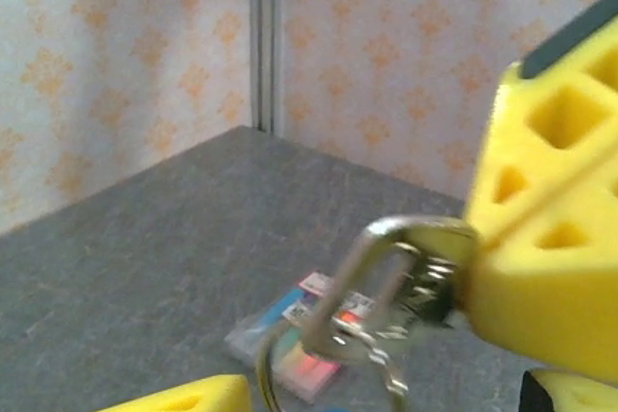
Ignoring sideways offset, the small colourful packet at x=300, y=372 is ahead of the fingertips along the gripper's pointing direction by 11 inches.
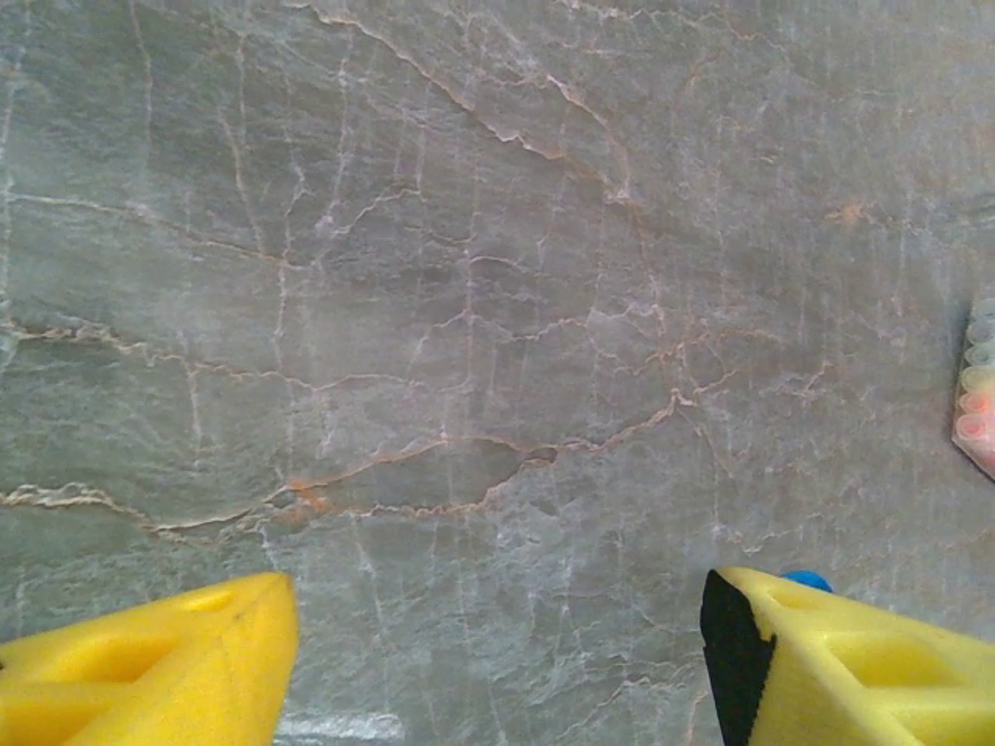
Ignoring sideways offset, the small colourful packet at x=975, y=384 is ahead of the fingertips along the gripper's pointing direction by 10 inches.
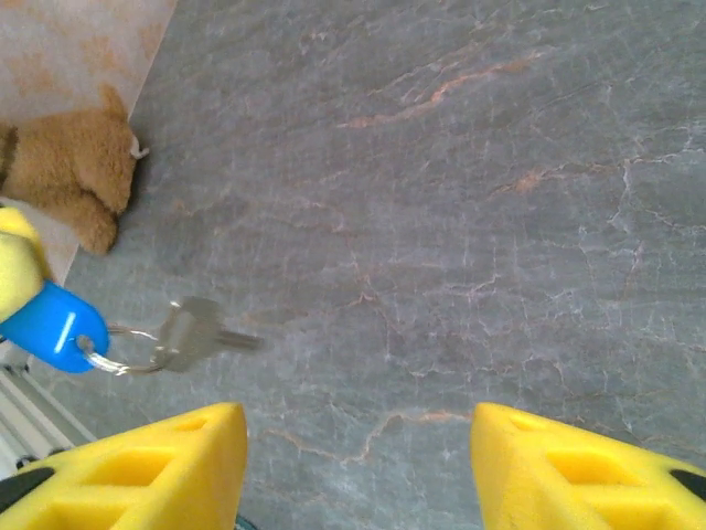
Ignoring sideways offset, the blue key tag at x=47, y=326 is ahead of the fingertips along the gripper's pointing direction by 1 inch.
